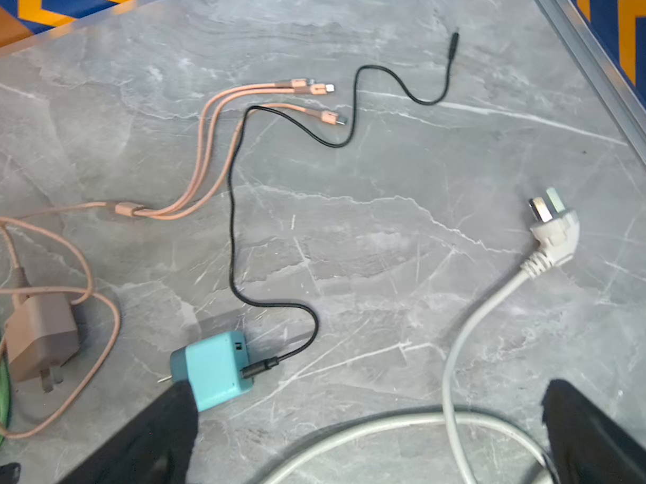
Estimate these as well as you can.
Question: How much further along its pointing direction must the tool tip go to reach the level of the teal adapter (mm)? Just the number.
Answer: 108

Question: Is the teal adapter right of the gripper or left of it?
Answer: left

